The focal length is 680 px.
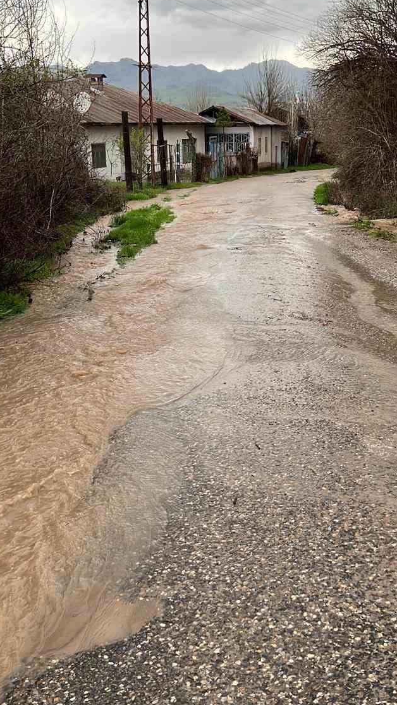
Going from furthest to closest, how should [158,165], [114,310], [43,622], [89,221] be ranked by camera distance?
[158,165] > [89,221] > [114,310] > [43,622]

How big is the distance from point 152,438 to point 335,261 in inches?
301

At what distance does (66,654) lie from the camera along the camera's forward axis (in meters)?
3.23

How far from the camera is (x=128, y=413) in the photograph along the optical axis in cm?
590

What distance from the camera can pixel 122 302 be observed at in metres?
9.77

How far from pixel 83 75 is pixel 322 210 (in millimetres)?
8134

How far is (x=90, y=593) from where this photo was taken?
3619mm

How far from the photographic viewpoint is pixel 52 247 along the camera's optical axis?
42.8 ft

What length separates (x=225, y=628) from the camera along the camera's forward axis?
3224mm

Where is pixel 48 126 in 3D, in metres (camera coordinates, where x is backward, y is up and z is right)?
(-12.33, 4.10, -2.71)

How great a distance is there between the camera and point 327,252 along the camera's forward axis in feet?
42.5

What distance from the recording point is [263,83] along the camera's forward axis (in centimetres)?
6287

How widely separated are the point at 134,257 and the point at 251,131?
34354 mm

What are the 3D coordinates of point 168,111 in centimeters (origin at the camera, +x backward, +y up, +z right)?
(-3744, 1338, -166)

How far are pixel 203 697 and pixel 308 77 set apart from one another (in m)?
22.2

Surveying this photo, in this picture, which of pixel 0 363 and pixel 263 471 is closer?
pixel 263 471

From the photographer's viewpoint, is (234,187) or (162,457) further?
(234,187)

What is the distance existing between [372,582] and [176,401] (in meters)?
2.92

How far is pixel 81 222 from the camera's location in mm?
17500

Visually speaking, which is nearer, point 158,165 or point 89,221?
point 89,221

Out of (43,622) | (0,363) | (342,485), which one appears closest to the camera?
(43,622)

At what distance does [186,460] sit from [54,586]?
1490mm

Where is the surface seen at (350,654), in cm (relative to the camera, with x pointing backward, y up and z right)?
(-300, -133, 67)
